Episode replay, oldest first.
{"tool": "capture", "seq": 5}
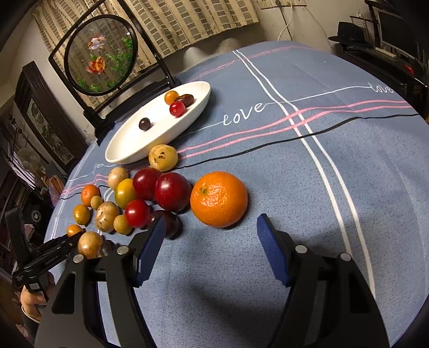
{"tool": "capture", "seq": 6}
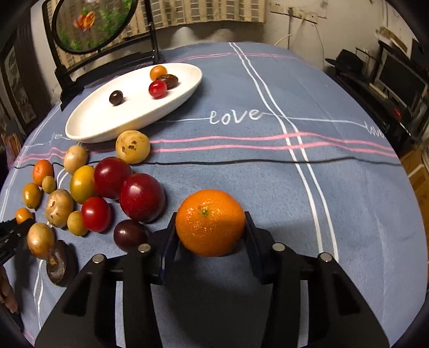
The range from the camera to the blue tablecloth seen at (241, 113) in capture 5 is 0.221m.
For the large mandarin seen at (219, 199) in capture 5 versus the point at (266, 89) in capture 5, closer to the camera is the large mandarin seen at (219, 199) in capture 5.
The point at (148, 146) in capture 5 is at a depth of 0.215m.
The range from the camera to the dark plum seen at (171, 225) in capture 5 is 0.140m.
